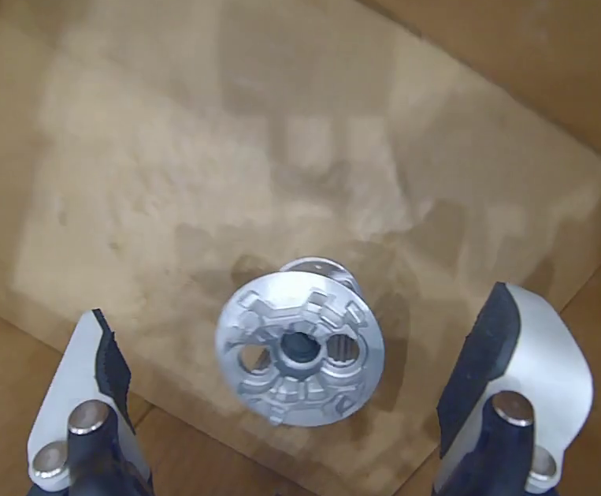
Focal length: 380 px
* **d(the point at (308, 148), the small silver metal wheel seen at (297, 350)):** 8.4cm.
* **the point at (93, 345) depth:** 9.7cm.
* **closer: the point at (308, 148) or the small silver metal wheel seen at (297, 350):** The small silver metal wheel seen at (297, 350).
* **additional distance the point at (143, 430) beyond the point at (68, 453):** 12.2cm.
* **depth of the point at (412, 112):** 15.6cm.
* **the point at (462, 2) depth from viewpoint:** 11.8cm.
